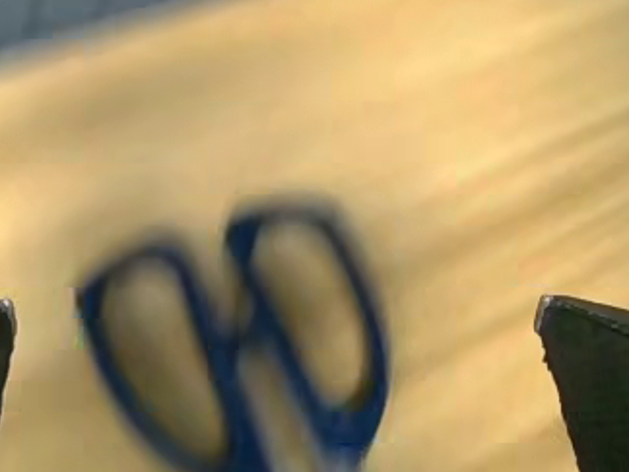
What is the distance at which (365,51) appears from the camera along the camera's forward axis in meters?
0.28

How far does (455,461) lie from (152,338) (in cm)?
8.7

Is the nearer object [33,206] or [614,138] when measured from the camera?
[33,206]

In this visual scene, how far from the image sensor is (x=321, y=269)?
22.9cm

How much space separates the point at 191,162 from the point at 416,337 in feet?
0.28

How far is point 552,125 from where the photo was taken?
273 millimetres

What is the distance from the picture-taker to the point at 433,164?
25.6cm

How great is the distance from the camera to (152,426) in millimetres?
196

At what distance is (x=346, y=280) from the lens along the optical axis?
229 mm

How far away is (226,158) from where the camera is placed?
0.24m

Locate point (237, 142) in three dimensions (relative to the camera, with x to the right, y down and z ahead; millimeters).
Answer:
(-25, -30, 247)

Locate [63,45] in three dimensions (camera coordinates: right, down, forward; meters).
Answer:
(-0.087, -0.066, 0.256)

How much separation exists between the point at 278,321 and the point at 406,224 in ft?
0.17

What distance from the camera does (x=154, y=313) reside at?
212 mm

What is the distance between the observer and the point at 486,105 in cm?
27.3

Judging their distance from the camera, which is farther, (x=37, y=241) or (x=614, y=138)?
(x=614, y=138)

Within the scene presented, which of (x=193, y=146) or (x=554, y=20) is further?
(x=554, y=20)

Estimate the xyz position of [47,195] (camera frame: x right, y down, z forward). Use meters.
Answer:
(-0.081, -0.012, 0.225)

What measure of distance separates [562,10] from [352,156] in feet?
0.36

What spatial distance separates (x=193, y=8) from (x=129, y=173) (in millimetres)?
75

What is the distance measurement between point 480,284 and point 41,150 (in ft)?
0.46
